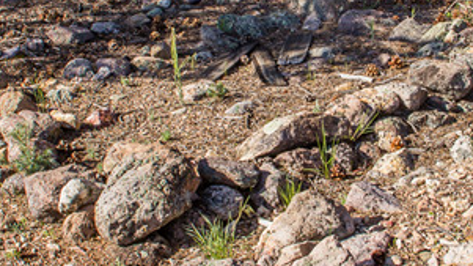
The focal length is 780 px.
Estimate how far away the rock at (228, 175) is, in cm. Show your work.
Endpoints: (197, 167), (258, 178)
Physical span ≈ 36.1 cm
Span in the image = √((258 - 197)² + (178 - 167)²) = 62 px
Depth = focal length × physical span / span in the image = 780 × 36.1 / 62 = 454.2 cm
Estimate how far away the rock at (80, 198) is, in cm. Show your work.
Endpoints: (57, 207), (102, 186)
Physical span ≈ 28.0 cm
Span in the image = √((102 - 57)² + (207 - 186)²) = 50 px
Depth = focal length × physical span / span in the image = 780 × 28.0 / 50 = 436.8 cm
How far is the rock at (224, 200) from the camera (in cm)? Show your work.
Endpoints: (198, 199), (244, 199)
Physical span ≈ 25.8 cm
Span in the image = 244 - 198 = 46 px
Depth = focal length × physical span / span in the image = 780 × 25.8 / 46 = 437.5 cm
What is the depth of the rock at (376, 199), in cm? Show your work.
Endpoints: (346, 196), (401, 210)
Physical span ≈ 32.5 cm
Span in the image = √((401 - 346)² + (210 - 196)²) = 57 px
Depth = focal length × physical span / span in the image = 780 × 32.5 / 57 = 444.7 cm
